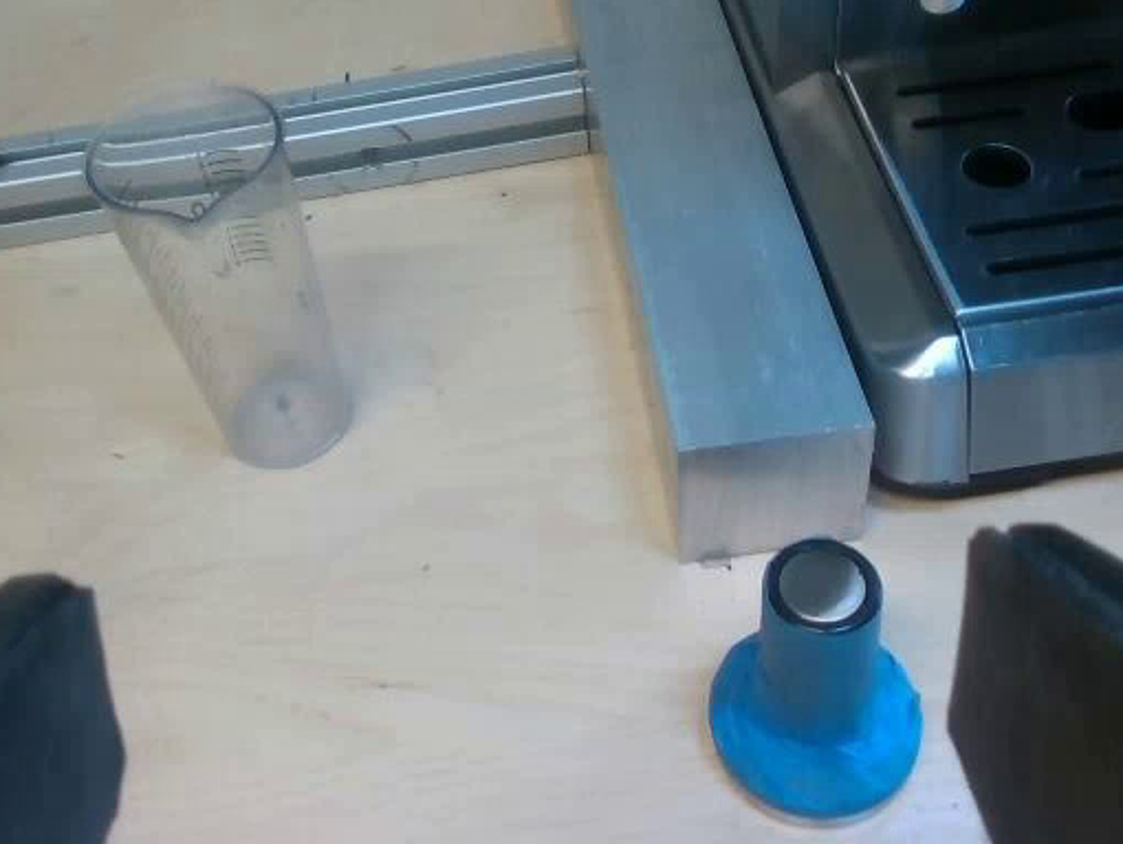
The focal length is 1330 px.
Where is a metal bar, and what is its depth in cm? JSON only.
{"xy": [707, 230], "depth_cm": 38.3}
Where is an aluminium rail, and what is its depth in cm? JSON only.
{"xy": [423, 126], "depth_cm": 48.9}
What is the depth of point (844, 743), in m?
0.31
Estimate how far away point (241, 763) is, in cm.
34.6
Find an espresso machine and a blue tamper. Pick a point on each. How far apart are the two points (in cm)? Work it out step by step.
Espresso machine: pixel (1018, 230), depth ~ 36.5 cm
Blue tamper: pixel (818, 695), depth ~ 29.6 cm
Difference across the image ~ 13.0 cm
Depth difference = 36.5 - 29.6 = 6.9 cm
Straight-line distance = sqrt(difference across the image**2 + depth difference**2) = sqrt(13.0**2 + 6.9**2) = 14.7 cm
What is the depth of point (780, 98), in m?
0.42
